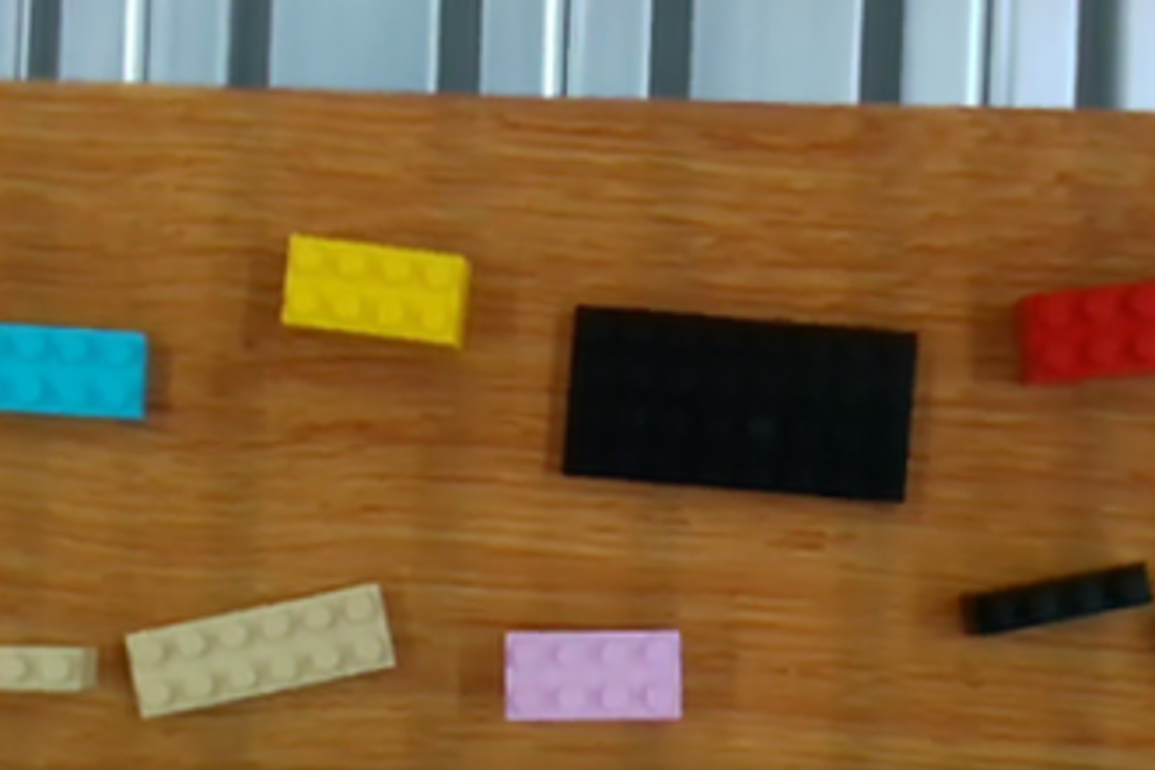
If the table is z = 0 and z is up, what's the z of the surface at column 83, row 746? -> The surface at column 83, row 746 is 0.0 centimetres above the table.
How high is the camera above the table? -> The camera is 29.9 centimetres above the table.
